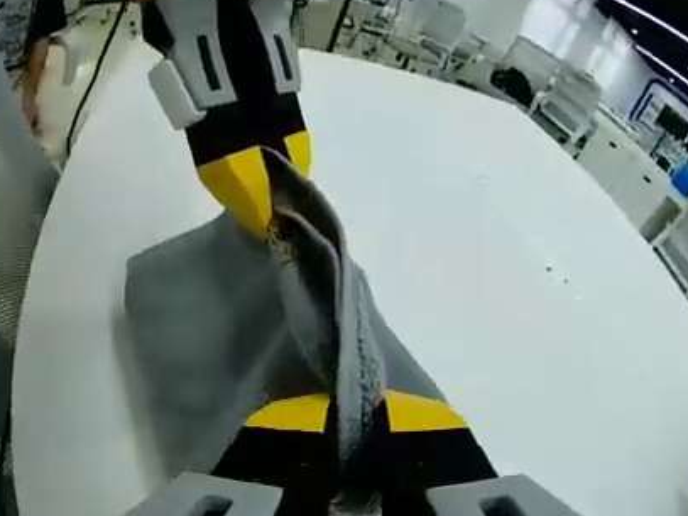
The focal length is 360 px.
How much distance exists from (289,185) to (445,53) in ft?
11.09

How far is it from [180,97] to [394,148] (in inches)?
17.14

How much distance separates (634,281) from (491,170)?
0.37m

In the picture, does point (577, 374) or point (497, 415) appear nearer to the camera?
point (497, 415)

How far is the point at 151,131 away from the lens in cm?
37.7

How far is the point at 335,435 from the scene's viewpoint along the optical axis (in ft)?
0.29

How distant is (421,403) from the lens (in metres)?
0.10

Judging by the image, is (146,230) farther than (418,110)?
No

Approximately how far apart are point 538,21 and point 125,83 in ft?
19.45

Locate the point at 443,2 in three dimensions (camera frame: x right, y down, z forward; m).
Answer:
(1.002, -2.539, 2.815)

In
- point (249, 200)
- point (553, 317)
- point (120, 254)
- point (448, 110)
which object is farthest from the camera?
point (448, 110)

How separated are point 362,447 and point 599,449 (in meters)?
0.34

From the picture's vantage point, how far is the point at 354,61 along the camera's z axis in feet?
2.56

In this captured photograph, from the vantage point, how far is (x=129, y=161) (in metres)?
0.33

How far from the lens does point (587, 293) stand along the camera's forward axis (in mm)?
438

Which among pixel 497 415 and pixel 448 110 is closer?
pixel 497 415

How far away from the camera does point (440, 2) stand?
2846 mm

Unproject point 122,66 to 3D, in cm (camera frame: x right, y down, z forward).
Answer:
(-38.5, -32.2, 46.5)

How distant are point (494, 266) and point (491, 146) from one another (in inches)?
15.46

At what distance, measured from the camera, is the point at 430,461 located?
0.07 m

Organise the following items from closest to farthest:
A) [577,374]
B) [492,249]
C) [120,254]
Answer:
[120,254]
[577,374]
[492,249]

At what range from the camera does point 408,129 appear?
591 millimetres

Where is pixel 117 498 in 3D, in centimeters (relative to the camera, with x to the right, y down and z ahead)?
(-13.5, 14.7, 14.6)
